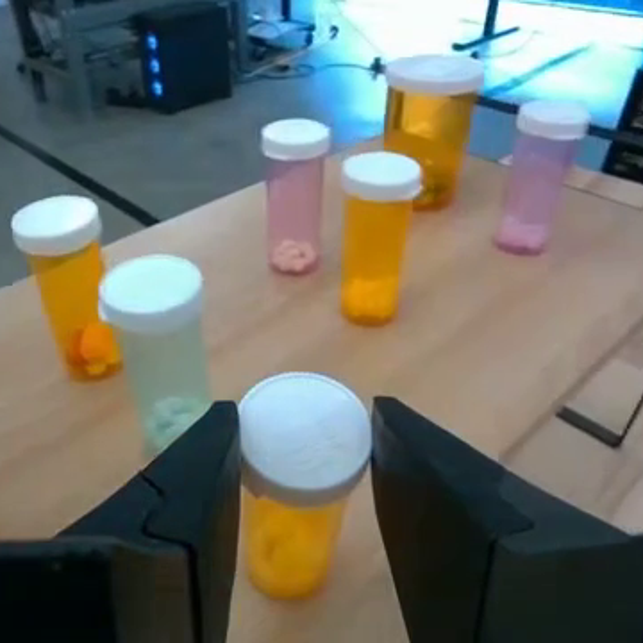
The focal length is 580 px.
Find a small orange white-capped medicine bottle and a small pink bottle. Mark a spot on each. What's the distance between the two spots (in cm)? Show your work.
Small orange white-capped medicine bottle: at (306, 427), depth ≈ 10.7 cm
Small pink bottle: at (295, 140), depth ≈ 22.0 cm
Offset across the image ≈ 9.0 cm
Depth offset = 22.0 - 10.7 = 11.3 cm
Distance = √(offset across the image² + depth offset²) = √(9.0² + 11.3²) = 14.4 cm
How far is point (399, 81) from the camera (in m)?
0.265
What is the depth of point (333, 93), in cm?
334.5
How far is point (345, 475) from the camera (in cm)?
10.1
